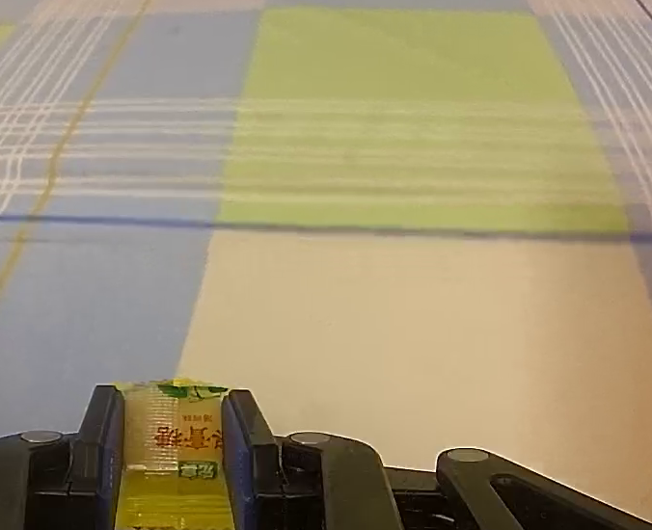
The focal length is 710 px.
What's the camera's distance to the small yellow candy packet at (176,462) (centimeters)?
12.3
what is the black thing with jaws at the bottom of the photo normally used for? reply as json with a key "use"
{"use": "gripping and picking up objects"}
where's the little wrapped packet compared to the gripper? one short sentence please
it's held between the two black gripper jaws.
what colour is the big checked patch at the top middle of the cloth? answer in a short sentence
it's light green.
